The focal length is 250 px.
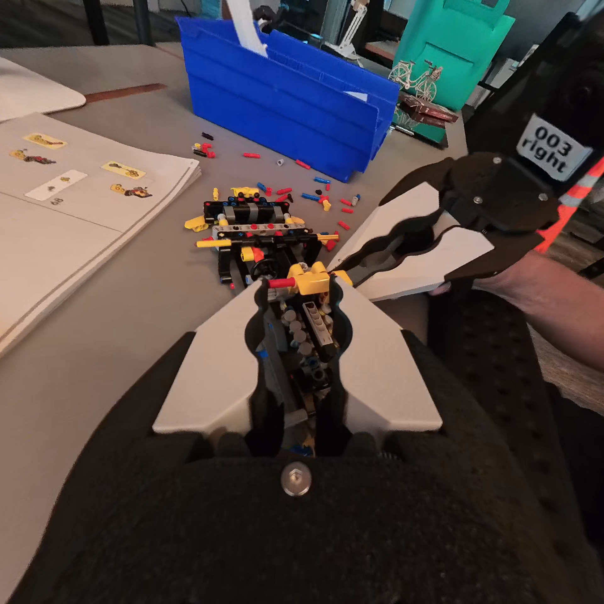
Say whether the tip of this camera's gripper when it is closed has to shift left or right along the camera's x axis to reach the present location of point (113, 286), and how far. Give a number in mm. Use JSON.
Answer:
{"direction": "left", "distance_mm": 141}

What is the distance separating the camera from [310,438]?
160 millimetres

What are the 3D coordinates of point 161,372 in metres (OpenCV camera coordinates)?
(-0.043, 0.021, 0.077)

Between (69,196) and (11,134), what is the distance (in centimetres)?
11.8

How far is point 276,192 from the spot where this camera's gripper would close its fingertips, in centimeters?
21.0

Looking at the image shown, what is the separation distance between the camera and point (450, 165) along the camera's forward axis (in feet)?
0.611

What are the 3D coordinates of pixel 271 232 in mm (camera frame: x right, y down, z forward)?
(-28, -64, 235)

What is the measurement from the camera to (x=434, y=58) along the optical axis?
90.0 cm

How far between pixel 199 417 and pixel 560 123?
8.92 inches

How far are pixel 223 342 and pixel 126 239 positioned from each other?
188 millimetres

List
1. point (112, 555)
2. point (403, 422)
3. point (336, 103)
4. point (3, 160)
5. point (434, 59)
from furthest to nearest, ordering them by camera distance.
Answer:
1. point (434, 59)
2. point (336, 103)
3. point (3, 160)
4. point (403, 422)
5. point (112, 555)

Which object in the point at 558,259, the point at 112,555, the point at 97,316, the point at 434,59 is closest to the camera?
the point at 112,555

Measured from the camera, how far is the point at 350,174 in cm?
40.9

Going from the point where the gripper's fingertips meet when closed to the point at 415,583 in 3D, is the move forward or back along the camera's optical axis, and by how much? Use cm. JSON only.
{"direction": "back", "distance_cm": 11.5}

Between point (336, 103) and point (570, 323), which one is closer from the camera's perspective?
point (570, 323)

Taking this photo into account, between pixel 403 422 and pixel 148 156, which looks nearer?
pixel 403 422

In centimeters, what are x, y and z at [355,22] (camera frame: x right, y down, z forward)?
(23.2, -121.6, 110.1)

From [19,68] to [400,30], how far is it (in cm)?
532.6

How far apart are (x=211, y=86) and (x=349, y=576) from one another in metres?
0.487

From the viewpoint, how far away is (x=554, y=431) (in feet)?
0.607

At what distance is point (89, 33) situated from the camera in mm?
2375

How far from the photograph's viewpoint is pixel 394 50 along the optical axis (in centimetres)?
213.2

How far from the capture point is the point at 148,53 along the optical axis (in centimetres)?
50.8

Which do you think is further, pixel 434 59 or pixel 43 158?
pixel 434 59

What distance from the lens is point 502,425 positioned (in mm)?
177

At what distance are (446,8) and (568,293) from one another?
44.01 inches

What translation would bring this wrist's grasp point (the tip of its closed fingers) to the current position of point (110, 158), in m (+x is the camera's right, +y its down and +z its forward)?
(-0.208, -0.141, 0.122)
